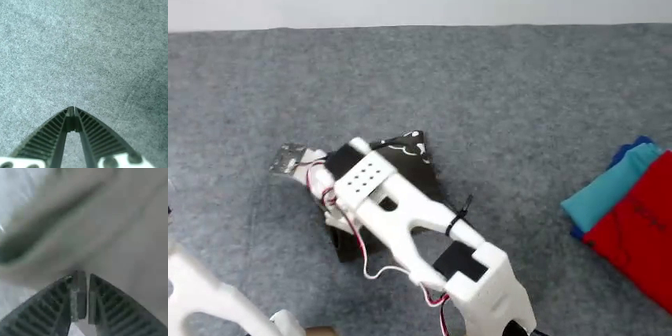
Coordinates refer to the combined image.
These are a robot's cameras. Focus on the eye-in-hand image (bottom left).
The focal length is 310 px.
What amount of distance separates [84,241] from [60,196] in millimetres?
25

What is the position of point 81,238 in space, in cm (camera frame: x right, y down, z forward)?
(-0.1, -0.6, 15.0)

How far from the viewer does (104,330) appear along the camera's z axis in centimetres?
10.2

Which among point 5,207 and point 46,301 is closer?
point 46,301

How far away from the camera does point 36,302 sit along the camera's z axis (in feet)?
0.373

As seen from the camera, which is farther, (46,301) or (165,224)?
(165,224)

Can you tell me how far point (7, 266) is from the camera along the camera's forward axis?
0.159 m

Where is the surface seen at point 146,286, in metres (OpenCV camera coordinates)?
(0.032, 0.018, 0.162)

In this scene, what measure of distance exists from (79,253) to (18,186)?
43 mm

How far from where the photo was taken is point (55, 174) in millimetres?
145

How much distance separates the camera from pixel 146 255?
155 millimetres

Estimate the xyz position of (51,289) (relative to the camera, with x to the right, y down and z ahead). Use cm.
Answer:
(-1.2, 1.4, 12.2)

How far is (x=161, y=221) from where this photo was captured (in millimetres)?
147

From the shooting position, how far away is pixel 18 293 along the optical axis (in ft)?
0.575

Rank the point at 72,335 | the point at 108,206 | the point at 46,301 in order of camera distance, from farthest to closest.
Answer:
the point at 72,335 > the point at 108,206 > the point at 46,301

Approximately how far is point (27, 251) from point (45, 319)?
55 millimetres

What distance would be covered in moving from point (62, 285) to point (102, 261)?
0.036 m

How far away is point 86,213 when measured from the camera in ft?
0.476

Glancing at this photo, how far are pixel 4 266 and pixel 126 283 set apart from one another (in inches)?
2.43

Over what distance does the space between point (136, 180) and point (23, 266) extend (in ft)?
0.224

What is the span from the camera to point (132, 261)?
15.7cm

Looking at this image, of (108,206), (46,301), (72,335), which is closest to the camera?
(46,301)
